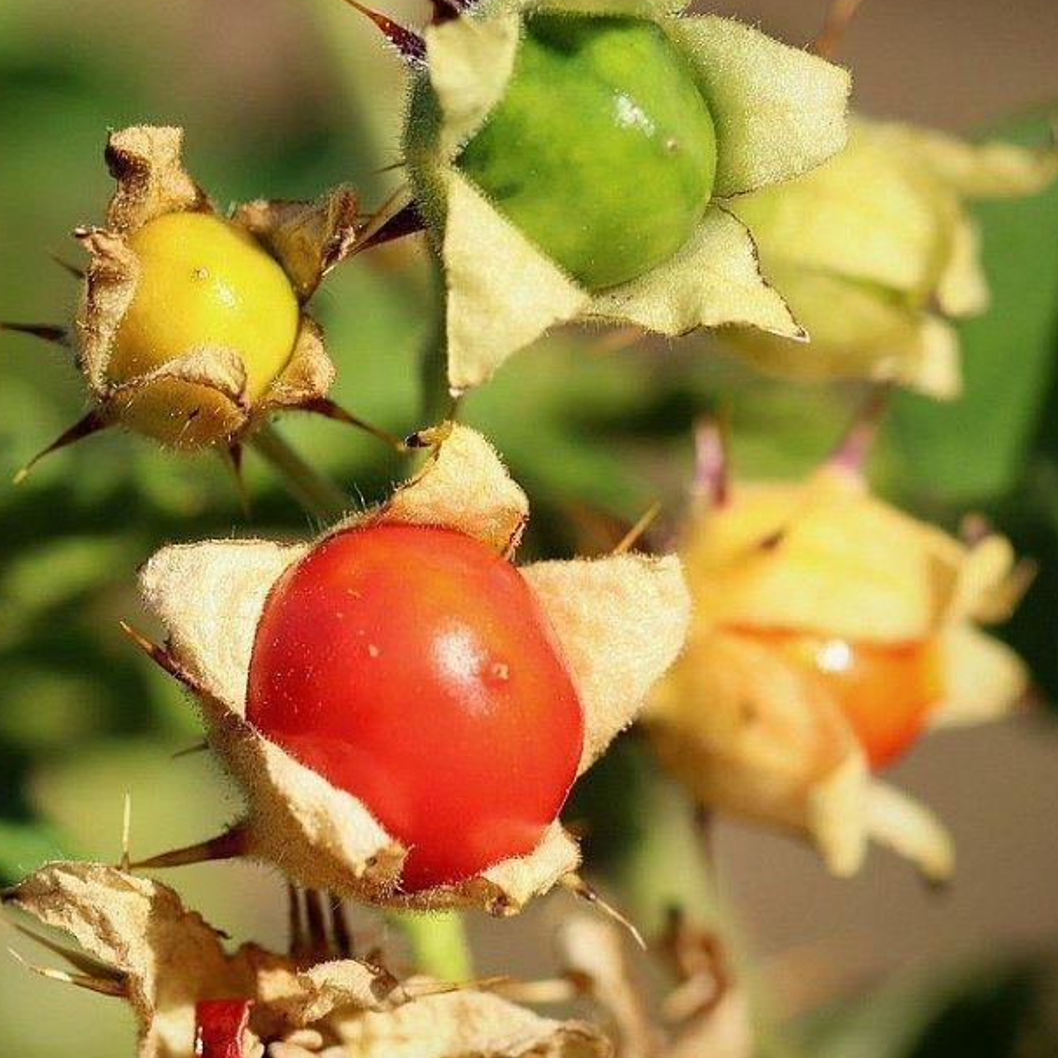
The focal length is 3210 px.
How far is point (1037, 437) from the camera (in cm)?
20.3
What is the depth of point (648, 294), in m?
0.152
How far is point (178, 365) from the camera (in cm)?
14.6
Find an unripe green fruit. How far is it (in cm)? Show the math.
Location: (597, 147)
Edges: (575, 16), (622, 283)
Span in the image = sqrt((622 - 575)**2 + (283 - 16)**2) = 271 px
Real span ~ 1.3 cm
Distance = focal length * real span / span in the image = 3210 * 1.3 / 271 = 15.4 cm
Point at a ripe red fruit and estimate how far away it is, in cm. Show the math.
Location: (423, 692)
Edges: (313, 552), (535, 842)
Span in the image = sqrt((535 - 313)**2 + (842 - 552)**2) = 365 px
Real span ~ 1.6 cm
Distance = focal length * real span / span in the image = 3210 * 1.6 / 365 = 14.1 cm
